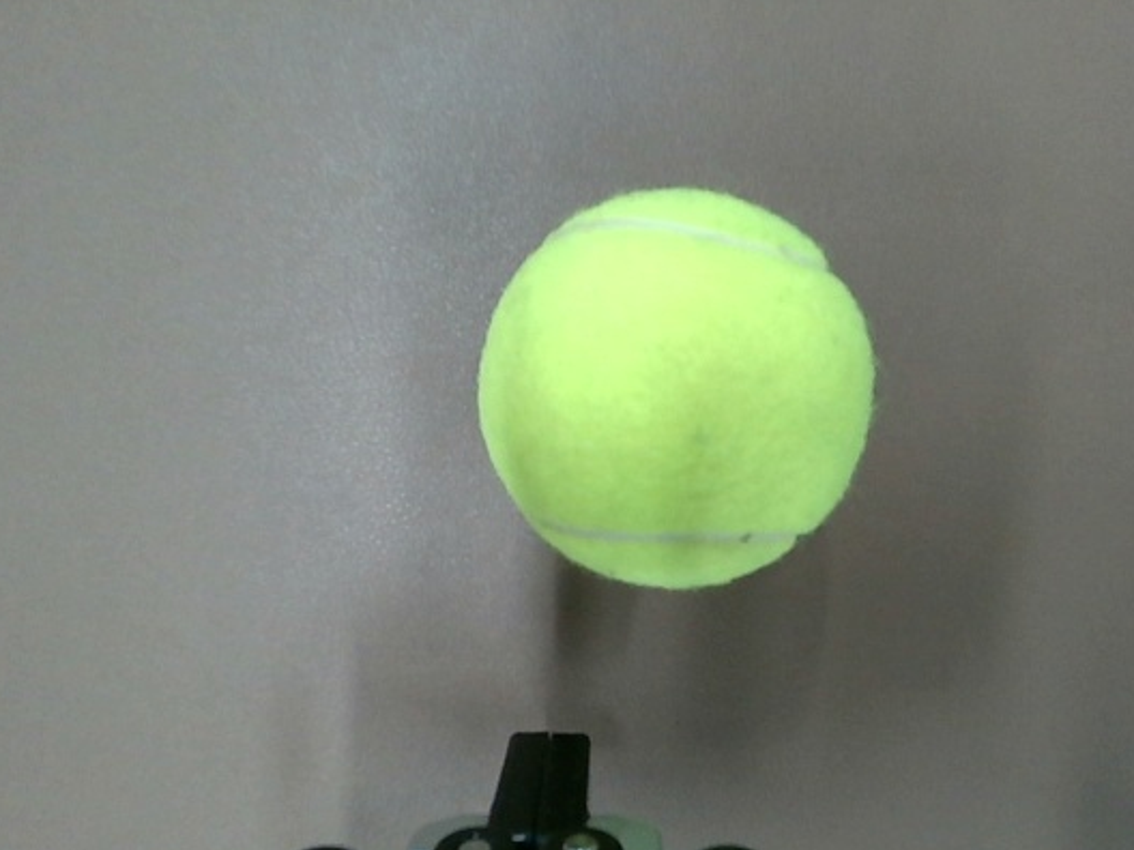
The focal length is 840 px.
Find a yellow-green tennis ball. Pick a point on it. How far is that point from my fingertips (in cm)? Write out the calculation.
Where the fingertips would meet: pixel (547, 781), depth ≈ 16.4 cm
Yellow-green tennis ball: pixel (675, 372), depth ≈ 12.1 cm
Forward = object depth - fingertip depth = 12.1 - 16.4 = -4.3 cm
Right of the fingertips ≈ 2.1 cm
Down from the fingertips ≈ -7.6 cm
Total distance = √(forward² + right² + down²) = √((-4.3)² + 2.1² + (-7.6)²) = 9.0 cm
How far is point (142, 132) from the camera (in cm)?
16.6
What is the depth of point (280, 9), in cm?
16.4
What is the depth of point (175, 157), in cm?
16.7
